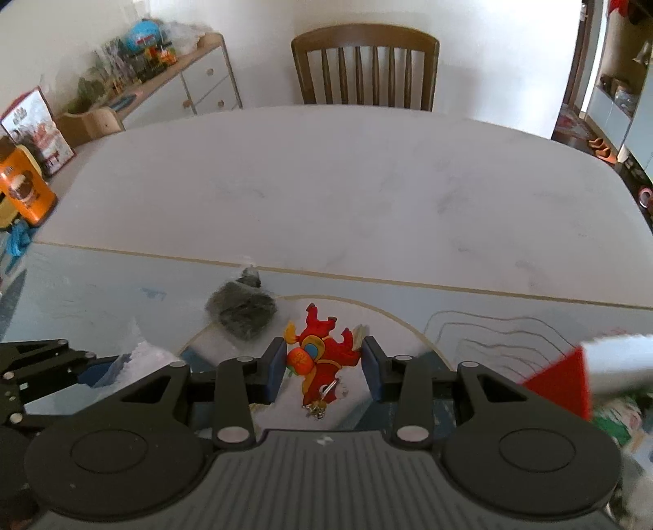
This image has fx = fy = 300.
What's farther from the viewpoint: the red toy at 322,354 or the spot at pixel 368,414?
A. the spot at pixel 368,414
B. the red toy at 322,354
A. the spot at pixel 368,414
What's farther from the viewpoint: the spot at pixel 286,75 or the wooden chair at 366,35?
A. the spot at pixel 286,75
B. the wooden chair at 366,35
A. the spot at pixel 286,75
What's farther from the viewpoint: the spot at pixel 245,173 or the spot at pixel 396,270?
A. the spot at pixel 245,173
B. the spot at pixel 396,270
A. the spot at pixel 245,173
What's farther from the viewpoint: the spot at pixel 547,143 or the spot at pixel 252,315?
A. the spot at pixel 252,315
B. the spot at pixel 547,143
B. the spot at pixel 547,143
Tell me if the spot at pixel 239,302 is beyond 40 cm from the camera.
A. Yes
B. No
B. No
How far off is the spot at pixel 245,173 from the wooden chair at 366,35?
A. 49.0 cm
B. 73.1 cm
C. 32.9 cm
D. 22.1 cm
B. 73.1 cm
